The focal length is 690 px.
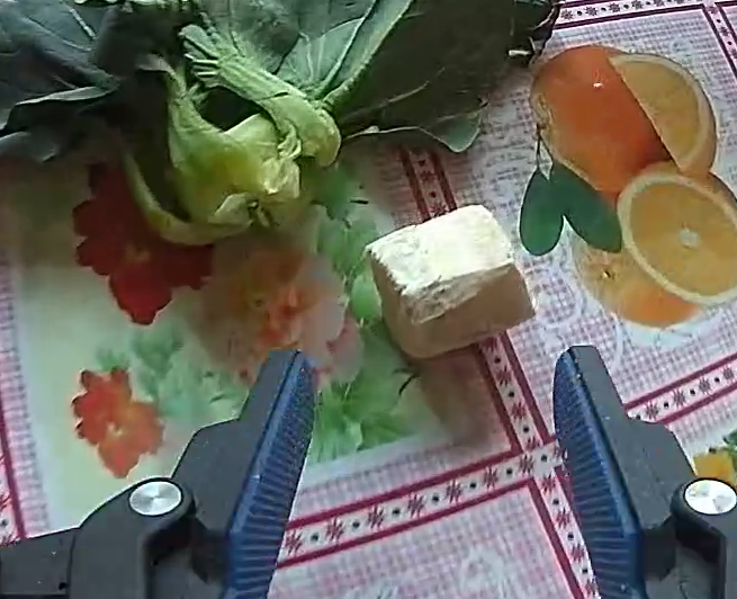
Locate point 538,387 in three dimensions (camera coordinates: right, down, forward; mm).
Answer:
(42, 23, 168)

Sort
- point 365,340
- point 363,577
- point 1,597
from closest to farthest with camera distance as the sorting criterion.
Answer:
point 1,597 < point 363,577 < point 365,340

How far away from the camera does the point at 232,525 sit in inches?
3.21

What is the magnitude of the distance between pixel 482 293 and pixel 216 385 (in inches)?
2.53

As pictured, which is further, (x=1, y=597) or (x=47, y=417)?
(x=47, y=417)

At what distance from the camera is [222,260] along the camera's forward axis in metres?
0.168

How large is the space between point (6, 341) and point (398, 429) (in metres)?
0.097

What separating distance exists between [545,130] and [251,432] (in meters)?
0.134

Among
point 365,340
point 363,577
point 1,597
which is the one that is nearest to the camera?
point 1,597

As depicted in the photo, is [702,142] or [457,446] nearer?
[457,446]

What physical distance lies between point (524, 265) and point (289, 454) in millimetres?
97

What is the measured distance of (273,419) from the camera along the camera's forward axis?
10.5 cm

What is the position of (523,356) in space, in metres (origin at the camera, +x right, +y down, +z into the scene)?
(0.038, 0.015, 0.171)

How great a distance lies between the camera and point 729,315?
0.599 feet

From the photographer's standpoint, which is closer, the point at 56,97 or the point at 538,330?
the point at 56,97

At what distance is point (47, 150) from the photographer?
5.97 inches

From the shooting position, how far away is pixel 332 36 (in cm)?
18.0

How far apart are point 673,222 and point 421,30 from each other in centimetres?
9.3

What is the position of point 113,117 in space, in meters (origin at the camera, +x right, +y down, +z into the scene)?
(-0.063, -0.042, 0.156)

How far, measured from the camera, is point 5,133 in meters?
0.154

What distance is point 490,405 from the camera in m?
0.165

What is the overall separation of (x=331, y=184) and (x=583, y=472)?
106 mm

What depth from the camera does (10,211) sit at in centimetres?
16.2
